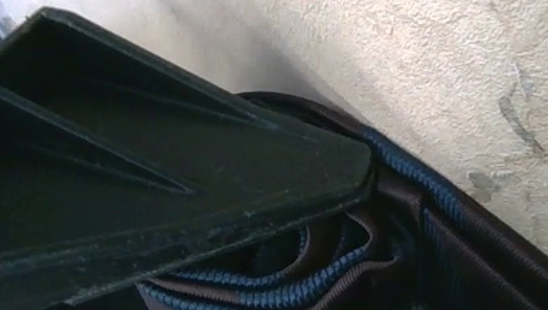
Need depth of the surface at (405, 122) from the camera. Use millimeters.
approx. 126 mm

How far is the surface at (108, 247) from where the picture was taken? Use millimeters.
approx. 120 mm

The surface at (111, 173) to the surface at (523, 43), how far? Use millimeters.
approx. 87 mm

Tell me the distance from the camera to the surface at (523, 43). Use millimeters.
approx. 89 mm

